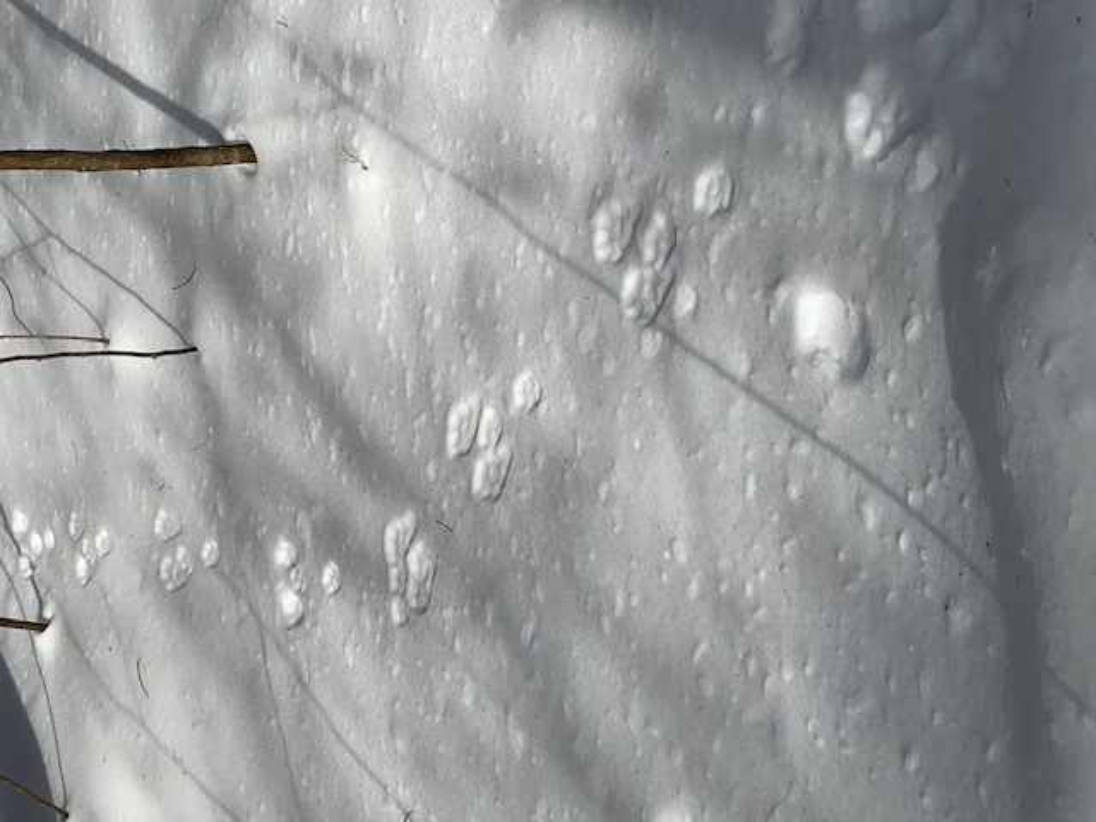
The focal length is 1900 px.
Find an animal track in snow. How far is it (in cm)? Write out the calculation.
Location: (408, 567)
Edge pixels: (405, 511), (406, 622)
Apparent size = √((406 − 405)² + (622 − 511)²) = 111 px
True size ≈ 22.0 cm
Depth = focal length × true size ÷ apparent size = 1900 × 22.0 ÷ 111 = 376.6 cm
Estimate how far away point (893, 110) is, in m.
3.081
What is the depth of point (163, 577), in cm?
428.4
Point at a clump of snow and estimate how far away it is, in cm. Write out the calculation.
Location: (824, 329)
Edge pixels: (790, 281), (858, 377)
Apparent size = √((858 − 790)² + (377 − 281)²) = 118 px
True size ≈ 19.6 cm
Depth = focal length × true size ÷ apparent size = 1900 × 19.6 ÷ 118 = 315.6 cm
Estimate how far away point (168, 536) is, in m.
4.263
